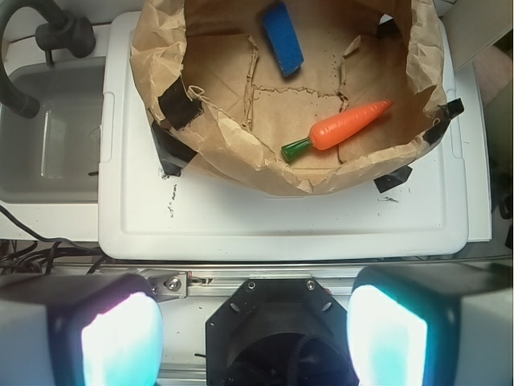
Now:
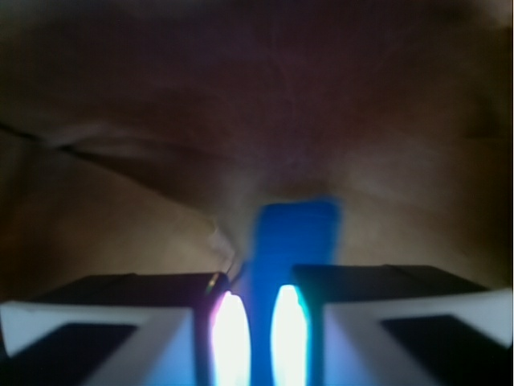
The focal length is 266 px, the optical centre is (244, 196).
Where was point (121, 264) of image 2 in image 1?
[216, 68]
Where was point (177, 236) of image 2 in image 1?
[233, 52]
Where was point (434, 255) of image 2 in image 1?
[319, 35]
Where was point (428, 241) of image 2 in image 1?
[316, 32]
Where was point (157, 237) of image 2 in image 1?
[226, 55]
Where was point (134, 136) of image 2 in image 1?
[207, 20]
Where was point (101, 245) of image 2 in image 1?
[205, 65]
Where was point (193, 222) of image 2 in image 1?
[237, 45]
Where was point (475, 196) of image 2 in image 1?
[324, 10]
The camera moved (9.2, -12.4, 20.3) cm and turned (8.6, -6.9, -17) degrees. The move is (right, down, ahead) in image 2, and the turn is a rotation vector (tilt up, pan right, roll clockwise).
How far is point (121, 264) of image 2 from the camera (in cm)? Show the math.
Same point in image 1: (216, 68)
Lens distortion: small
Without the rotation = (216, 68) rotated by (-8.6, 6.9, 17) degrees = (279, 116)
Disparity in x = 279 − 121 = 158 px
Pixels from centre = 279 − 244 = 35 px
Depth = (focal length × move right − pixels from centre × move ahead) ÷ disparity = (266 × 9.2 − 35 × 20.3) ÷ 158 = (2447.2 − 710.5) ÷ 158 = 1736.7 ÷ 158 = 11.0 cm
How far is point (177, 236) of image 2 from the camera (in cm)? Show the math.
Same point in image 1: (233, 52)
Lens distortion: small
Without the rotation = (233, 52) rotated by (-8.6, 6.9, 17) degrees = (299, 106)
Disparity in y = 106 − 236 = -130 px
Pixels from centre = 106 − 196 = -90 px
Depth = (focal length × move down − pixels from centre × move ahead) ÷ disparity = (266 × (-12.4) − (-90) × 20.3) ÷ (-130) = (-3298.4 − (-1827)) ÷ (-130) = -1471.4 ÷ (-130) = 11.3 cm
